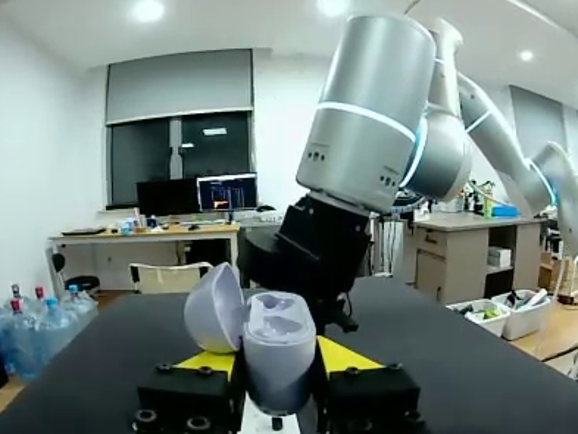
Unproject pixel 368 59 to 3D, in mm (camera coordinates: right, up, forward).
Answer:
(68, 133, 231)

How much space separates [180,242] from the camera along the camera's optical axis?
8.860ft

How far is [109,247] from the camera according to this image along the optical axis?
2.666 m

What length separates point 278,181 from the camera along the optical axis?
2865 millimetres

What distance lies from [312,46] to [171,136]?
5.464ft

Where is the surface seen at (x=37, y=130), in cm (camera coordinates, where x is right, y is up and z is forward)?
(-207.3, 73.7, 186.7)

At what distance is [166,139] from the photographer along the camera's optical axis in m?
2.833

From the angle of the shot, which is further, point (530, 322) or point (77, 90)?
point (77, 90)

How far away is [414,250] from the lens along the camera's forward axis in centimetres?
205.2

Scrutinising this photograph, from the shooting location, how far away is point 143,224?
228.5cm

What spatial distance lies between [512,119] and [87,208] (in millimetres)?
5074

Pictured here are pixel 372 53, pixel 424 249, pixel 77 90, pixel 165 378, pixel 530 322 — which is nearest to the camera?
pixel 165 378

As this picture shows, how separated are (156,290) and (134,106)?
2.164 m

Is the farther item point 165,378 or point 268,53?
point 268,53

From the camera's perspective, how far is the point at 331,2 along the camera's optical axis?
1.993 metres

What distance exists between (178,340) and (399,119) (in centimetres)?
43.7

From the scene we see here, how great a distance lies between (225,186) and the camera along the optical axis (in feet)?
8.647

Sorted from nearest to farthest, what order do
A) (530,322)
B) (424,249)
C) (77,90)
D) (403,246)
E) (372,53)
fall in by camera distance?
(372,53) → (530,322) → (424,249) → (403,246) → (77,90)

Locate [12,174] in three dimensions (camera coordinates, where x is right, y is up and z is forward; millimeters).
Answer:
(-2029, 330, 1588)

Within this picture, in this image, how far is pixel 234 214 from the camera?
2652 mm

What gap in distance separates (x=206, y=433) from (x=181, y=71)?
3.256 meters

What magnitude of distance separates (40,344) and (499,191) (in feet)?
13.891

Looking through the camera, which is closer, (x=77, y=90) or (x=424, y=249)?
(x=424, y=249)
